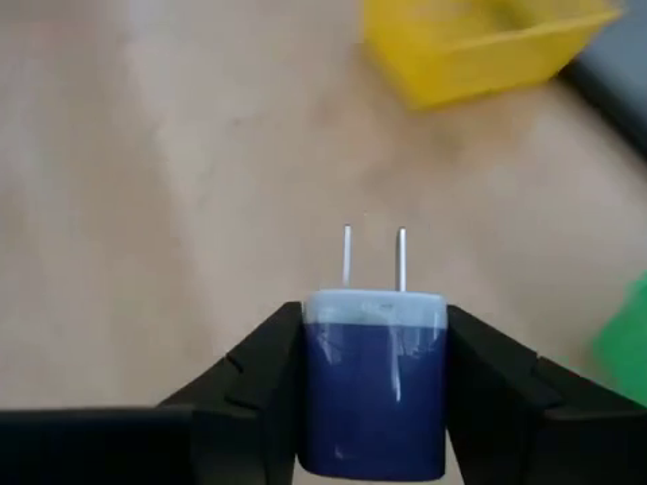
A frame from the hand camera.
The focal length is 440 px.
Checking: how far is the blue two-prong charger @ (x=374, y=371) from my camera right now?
About 8.2 cm.
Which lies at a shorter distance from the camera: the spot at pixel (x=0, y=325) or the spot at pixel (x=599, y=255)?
Should be the spot at pixel (x=0, y=325).
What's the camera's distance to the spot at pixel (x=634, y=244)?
Depth: 25.7 cm.
